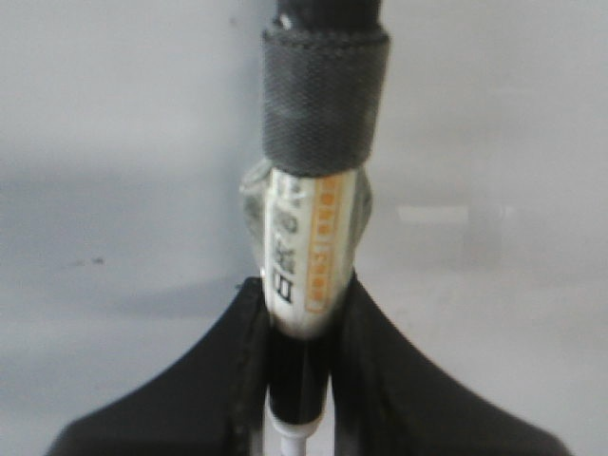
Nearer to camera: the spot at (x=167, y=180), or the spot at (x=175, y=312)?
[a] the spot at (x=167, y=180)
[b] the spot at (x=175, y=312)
[a]
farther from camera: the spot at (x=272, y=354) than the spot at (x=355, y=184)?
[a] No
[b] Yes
[b]
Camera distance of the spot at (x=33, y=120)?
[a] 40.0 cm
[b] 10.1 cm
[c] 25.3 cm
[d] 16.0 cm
[b]
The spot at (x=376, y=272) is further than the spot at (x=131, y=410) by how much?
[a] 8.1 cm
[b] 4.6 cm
[a]
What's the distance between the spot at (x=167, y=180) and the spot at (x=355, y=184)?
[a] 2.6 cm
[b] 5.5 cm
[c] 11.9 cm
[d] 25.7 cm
[b]
